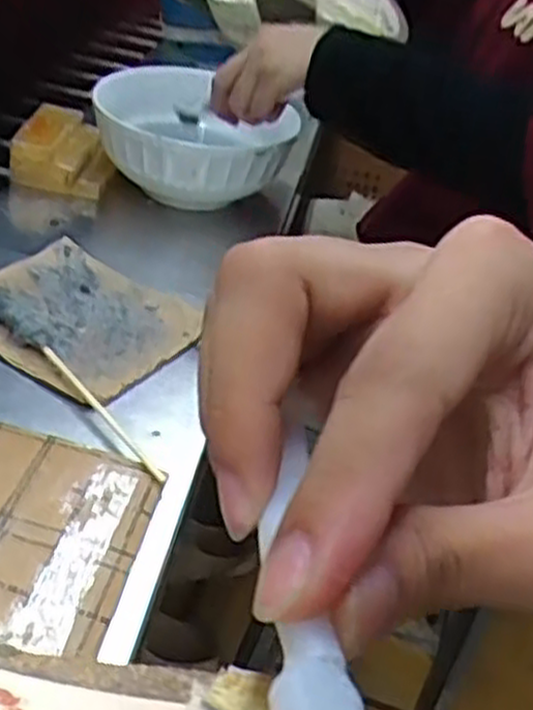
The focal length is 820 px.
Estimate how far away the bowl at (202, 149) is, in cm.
69.4
